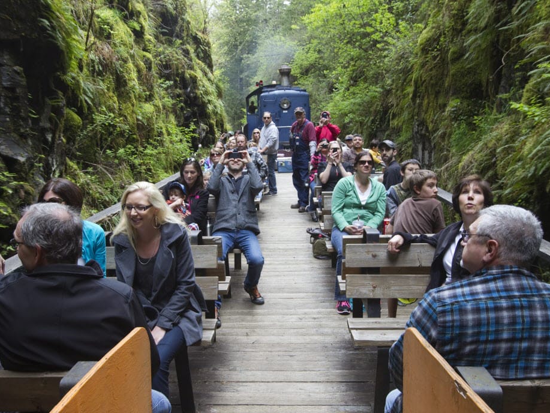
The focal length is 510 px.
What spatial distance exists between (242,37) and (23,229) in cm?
4217

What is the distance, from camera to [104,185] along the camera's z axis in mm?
8523

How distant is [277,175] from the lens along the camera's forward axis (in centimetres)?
1797

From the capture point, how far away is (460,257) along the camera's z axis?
3271 mm

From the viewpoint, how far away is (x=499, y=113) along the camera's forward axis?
7.32 metres

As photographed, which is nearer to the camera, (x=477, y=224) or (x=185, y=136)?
(x=477, y=224)

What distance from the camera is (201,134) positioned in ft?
54.8

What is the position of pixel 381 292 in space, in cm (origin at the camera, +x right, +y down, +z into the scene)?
(85, 69, 406)

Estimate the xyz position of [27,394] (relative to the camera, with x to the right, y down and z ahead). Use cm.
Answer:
(-101, 76, 208)

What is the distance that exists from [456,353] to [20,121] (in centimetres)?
560

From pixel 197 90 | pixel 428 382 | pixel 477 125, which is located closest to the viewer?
pixel 428 382

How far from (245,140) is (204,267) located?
5.86m

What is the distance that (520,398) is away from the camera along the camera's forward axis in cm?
190

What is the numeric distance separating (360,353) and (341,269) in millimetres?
1060

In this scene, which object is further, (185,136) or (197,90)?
(197,90)

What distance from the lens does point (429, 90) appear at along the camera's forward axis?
9766 millimetres

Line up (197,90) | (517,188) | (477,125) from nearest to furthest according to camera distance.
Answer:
(517,188) < (477,125) < (197,90)

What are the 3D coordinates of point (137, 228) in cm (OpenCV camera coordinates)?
(-90, 14, 336)

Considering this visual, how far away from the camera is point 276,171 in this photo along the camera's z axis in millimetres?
18828

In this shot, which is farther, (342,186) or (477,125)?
(477,125)

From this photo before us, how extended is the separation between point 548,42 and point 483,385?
5.20 meters

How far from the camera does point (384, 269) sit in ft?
14.4

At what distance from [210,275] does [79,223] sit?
88.5 inches
